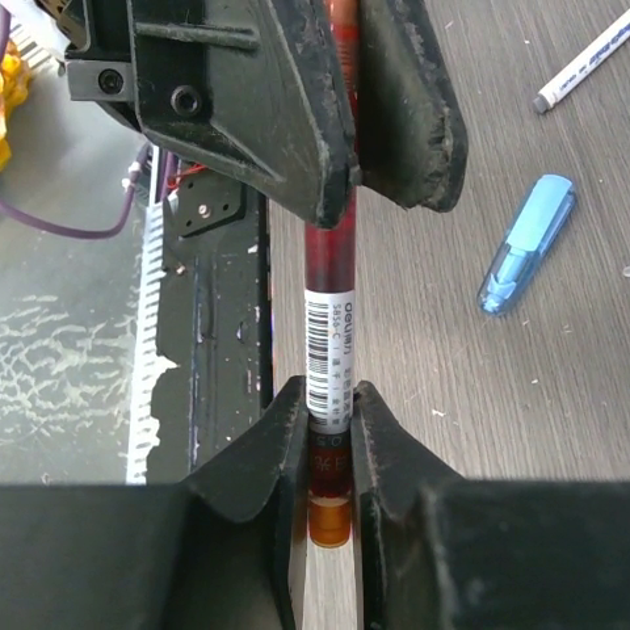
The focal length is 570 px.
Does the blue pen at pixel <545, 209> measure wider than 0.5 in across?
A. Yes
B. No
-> A
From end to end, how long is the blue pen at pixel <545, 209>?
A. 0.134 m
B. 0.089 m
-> B
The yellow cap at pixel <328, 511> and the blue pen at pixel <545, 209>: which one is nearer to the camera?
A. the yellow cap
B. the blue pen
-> A
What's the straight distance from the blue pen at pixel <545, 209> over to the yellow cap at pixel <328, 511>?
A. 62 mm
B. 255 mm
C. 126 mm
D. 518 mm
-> B
